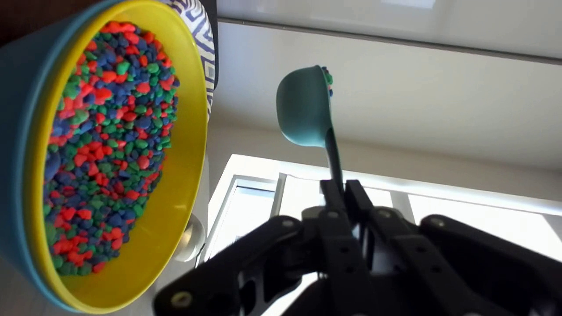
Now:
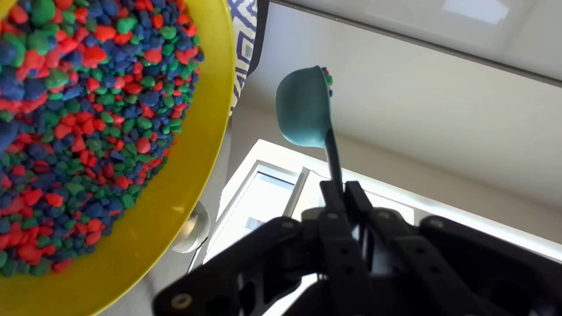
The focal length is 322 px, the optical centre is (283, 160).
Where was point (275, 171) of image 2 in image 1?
[253, 182]
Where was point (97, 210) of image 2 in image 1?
[117, 220]
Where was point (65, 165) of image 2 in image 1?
[85, 187]
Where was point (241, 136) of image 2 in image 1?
[215, 153]
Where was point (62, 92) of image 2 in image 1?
[79, 127]
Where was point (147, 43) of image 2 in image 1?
[139, 79]
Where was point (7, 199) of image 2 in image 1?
[53, 216]
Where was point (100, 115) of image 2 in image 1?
[107, 142]
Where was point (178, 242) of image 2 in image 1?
[180, 251]
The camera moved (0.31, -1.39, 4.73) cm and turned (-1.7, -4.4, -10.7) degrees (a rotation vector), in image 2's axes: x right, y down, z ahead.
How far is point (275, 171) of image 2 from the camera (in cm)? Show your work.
Same point in image 1: (253, 182)
Lens distortion: small
With the camera's turn undone = (253, 182) rotated by (1.7, 4.4, 10.7) degrees = (275, 169)
Parallax in y = 169 - 171 = -2 px, too small to triangulate
Depth ≈ 197.3 cm
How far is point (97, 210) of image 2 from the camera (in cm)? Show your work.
Same point in image 1: (117, 220)
Lens distortion: small
With the camera's turn undone = (117, 220) rotated by (1.7, 4.4, 10.7) degrees = (141, 180)
Parallax in x = 141 - 97 = 44 px
Pixels from centre = 141 - 283 = -142 px
Depth = (focal length × move right - pixels from centre × move ahead) / parallax = (322 × 0.31 - (-142) × 4.73) / 44 = (99.82 - (-671.66)) / 44 = 771.48 / 44 = 17.5 cm
